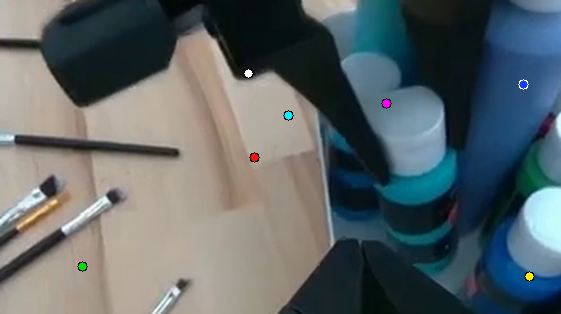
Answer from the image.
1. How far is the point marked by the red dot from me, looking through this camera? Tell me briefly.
About 12.8in.
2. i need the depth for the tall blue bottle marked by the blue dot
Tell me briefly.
Roughly 7.2in.
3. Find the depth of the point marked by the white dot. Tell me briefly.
The camera is 6.2in from the point marked by the white dot.
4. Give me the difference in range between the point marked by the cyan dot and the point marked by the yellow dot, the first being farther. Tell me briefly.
The point marked by the cyan dot is 6.0in farther back.
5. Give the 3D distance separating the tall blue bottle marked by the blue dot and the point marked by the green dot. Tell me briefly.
Looks like 9.4in.
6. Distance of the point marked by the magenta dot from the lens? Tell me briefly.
It's about 7.8in away.
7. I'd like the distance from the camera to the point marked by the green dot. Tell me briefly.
11.4in from the camera.
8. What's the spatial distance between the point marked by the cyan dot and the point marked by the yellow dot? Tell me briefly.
Estimated: 7.5in.
